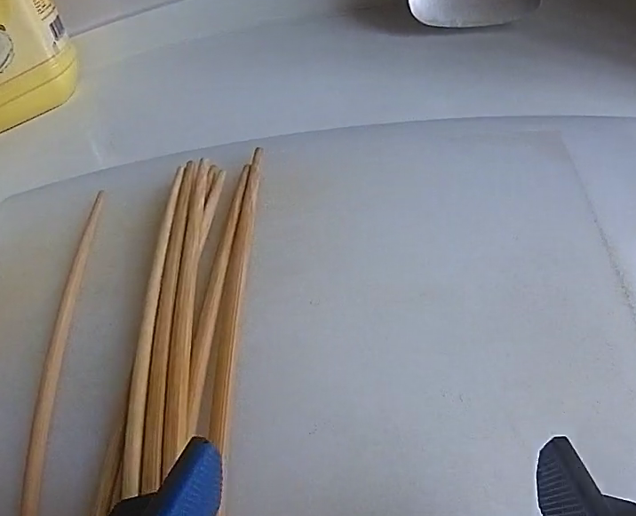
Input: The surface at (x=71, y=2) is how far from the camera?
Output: About 16.5in
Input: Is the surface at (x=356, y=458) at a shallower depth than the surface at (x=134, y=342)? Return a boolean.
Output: True
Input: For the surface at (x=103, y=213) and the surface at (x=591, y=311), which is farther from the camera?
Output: The surface at (x=103, y=213)
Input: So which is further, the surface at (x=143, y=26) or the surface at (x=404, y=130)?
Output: The surface at (x=143, y=26)
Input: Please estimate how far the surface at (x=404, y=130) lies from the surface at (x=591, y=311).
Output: About 5.2in
